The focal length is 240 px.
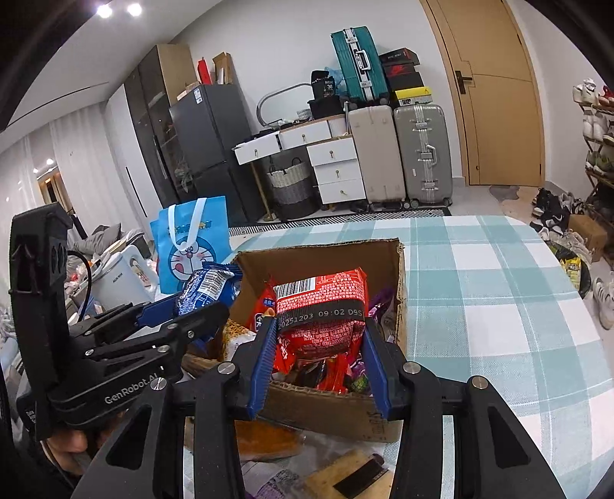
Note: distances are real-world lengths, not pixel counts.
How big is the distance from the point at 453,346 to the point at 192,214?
0.68m

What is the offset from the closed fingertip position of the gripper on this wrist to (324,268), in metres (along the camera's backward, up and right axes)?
(-0.144, 0.033, 0.006)

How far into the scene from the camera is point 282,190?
207.0 cm

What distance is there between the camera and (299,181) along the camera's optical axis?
2.02m

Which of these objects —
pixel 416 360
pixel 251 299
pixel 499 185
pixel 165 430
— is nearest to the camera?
pixel 165 430

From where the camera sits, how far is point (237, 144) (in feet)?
6.59

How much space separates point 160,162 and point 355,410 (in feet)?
10.81

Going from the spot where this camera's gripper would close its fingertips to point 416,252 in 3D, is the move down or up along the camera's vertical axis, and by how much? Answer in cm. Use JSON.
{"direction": "up", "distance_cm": 6.0}

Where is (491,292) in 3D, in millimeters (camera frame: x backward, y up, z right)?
(-267, -39, 246)

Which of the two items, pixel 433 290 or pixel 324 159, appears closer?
pixel 433 290

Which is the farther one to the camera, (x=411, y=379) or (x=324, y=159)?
(x=324, y=159)

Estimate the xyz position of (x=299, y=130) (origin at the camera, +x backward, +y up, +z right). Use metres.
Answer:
(-1.664, 1.080, -0.144)

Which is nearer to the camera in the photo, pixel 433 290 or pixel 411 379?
pixel 411 379

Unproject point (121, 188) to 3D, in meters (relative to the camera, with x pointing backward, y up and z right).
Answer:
(-2.612, 1.219, -3.108)

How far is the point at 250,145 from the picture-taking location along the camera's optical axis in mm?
1850

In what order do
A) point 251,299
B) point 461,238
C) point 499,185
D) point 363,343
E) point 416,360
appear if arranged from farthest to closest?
point 499,185
point 461,238
point 251,299
point 416,360
point 363,343

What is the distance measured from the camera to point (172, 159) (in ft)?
7.42

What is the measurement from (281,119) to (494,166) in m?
2.12

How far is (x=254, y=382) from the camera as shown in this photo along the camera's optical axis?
0.07 m

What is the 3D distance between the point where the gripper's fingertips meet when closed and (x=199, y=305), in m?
0.12

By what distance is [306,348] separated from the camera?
0.12 metres

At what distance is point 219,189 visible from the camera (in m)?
2.14

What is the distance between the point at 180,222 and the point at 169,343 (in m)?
0.59

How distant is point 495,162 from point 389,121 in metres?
1.18

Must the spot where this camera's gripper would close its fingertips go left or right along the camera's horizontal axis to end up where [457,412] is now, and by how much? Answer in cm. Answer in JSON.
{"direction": "right", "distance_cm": 4.8}

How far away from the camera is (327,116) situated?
1.55 m

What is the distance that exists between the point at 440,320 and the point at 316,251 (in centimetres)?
17.8
